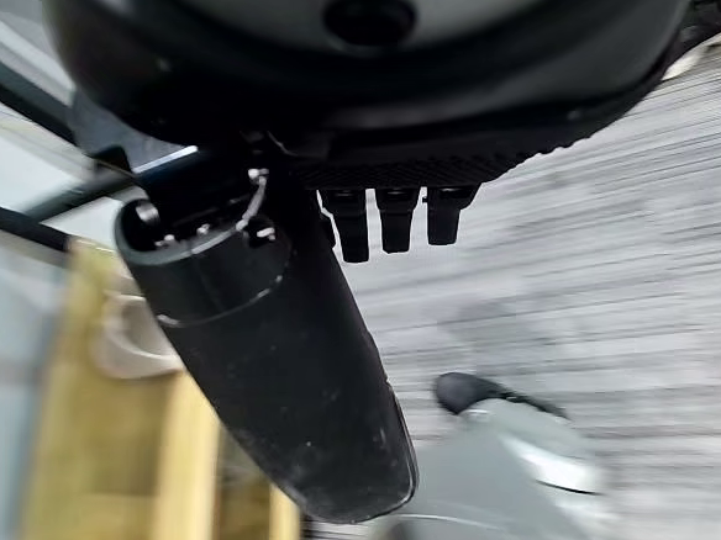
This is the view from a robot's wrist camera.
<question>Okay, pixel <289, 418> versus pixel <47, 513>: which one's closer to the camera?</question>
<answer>Pixel <289, 418>.</answer>
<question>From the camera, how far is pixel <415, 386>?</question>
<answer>64.3 centimeters.</answer>
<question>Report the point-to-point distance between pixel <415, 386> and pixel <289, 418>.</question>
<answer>60.2 centimeters.</answer>
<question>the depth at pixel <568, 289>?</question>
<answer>59.9 centimeters.</answer>
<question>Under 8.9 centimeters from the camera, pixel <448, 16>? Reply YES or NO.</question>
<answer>YES.</answer>
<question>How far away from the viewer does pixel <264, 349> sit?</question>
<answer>6.7 centimeters.</answer>
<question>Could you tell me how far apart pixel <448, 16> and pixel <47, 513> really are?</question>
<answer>68.1 centimeters.</answer>
